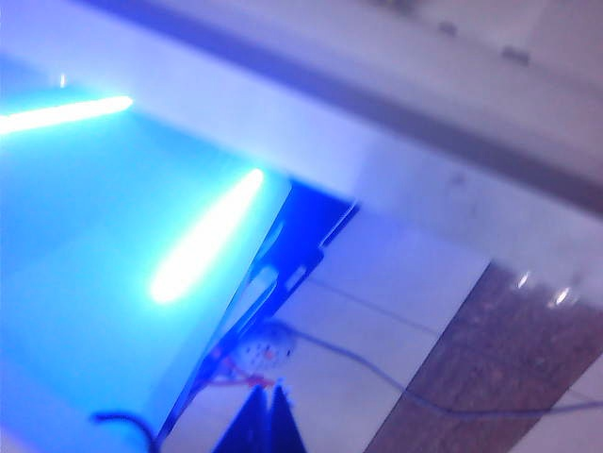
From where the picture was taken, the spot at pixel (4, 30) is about 116 mm away.
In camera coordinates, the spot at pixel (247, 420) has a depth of 84 mm.
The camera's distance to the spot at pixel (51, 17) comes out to 112 mm.
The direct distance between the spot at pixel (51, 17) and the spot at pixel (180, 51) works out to 37 mm.
